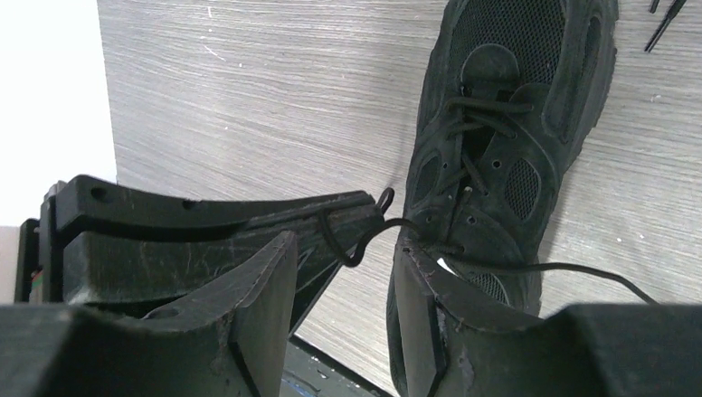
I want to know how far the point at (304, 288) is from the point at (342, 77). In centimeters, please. My estimate is 20.7 centimeters.
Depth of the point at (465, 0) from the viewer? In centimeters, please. Somewhere near 20.5 centimeters.
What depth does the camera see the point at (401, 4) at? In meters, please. Maybe 0.283 meters.
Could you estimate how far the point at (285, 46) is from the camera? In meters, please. Depth: 0.356 meters.
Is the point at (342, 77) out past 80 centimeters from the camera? No
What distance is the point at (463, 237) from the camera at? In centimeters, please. Close to 19.5 centimeters.
